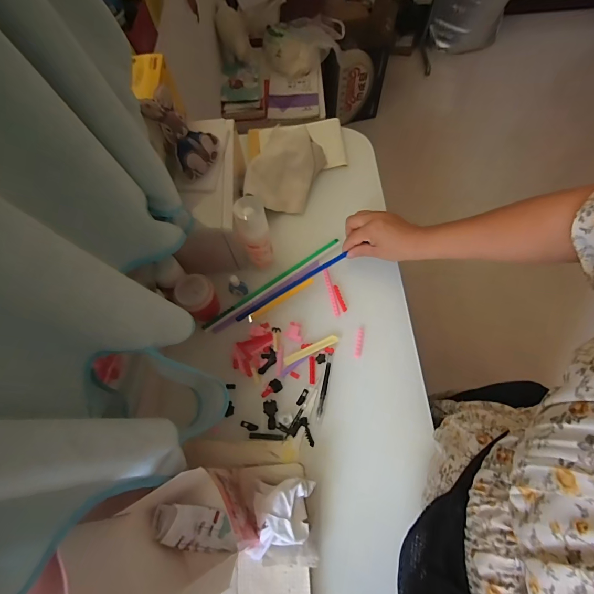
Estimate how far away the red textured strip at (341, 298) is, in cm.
55.1
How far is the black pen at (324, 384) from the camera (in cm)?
49.0
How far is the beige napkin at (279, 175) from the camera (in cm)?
62.5
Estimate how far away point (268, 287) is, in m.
0.563
